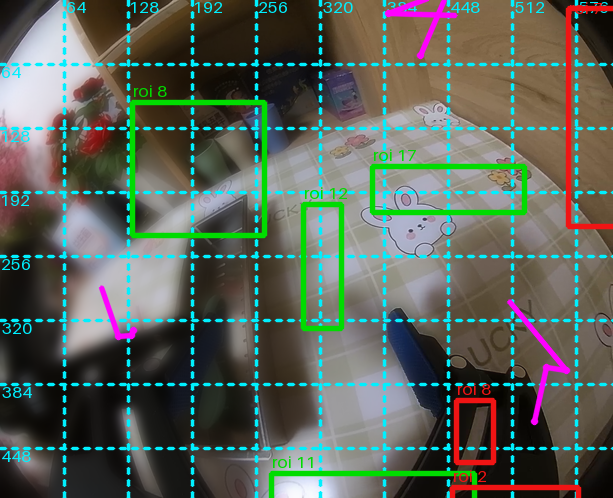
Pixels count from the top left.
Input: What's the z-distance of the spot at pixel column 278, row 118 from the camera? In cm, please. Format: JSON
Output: {"result_cm": 44.6}
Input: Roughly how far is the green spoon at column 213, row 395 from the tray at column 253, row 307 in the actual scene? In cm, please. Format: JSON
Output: {"result_cm": 9.1}
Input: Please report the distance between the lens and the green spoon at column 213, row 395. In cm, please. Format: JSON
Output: {"result_cm": 17.3}
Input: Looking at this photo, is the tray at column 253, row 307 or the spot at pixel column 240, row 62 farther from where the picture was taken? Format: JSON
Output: {"result": "spot at pixel column 240, row 62"}
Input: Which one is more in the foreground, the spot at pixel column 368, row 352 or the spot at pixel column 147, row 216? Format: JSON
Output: {"result": "spot at pixel column 368, row 352"}
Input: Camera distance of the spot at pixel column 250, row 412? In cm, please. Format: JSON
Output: {"result_cm": 16.6}
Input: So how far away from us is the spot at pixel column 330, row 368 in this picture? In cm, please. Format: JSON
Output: {"result_cm": 16.9}
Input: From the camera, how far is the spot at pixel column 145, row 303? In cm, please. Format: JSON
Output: {"result_cm": 32.0}
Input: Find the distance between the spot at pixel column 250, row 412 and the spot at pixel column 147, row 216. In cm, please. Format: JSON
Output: {"result_cm": 71.9}
